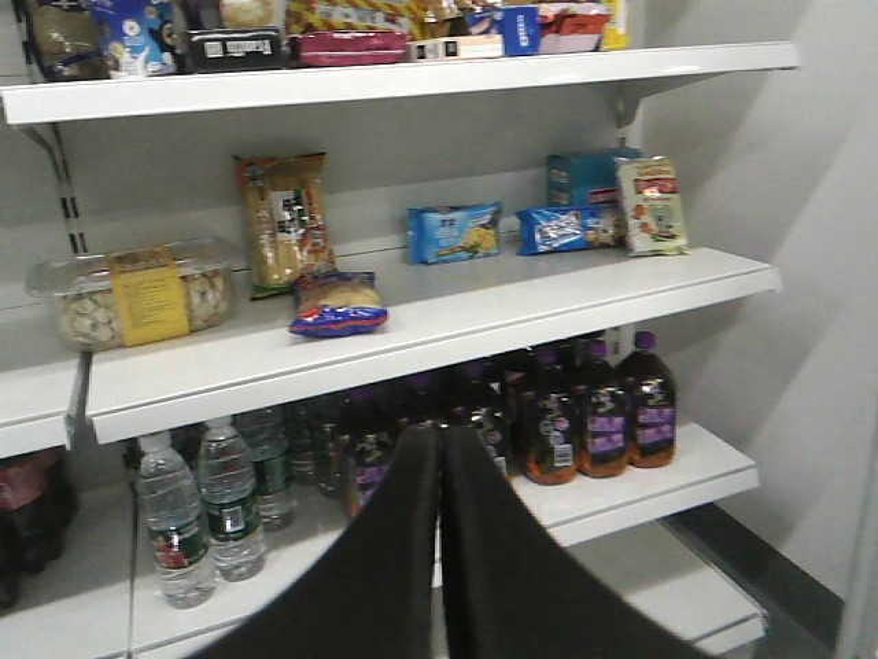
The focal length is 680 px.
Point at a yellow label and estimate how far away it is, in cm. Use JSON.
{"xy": [147, 284], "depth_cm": 78.8}
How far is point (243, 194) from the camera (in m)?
0.966
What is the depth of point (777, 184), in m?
1.158
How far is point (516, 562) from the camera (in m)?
0.076
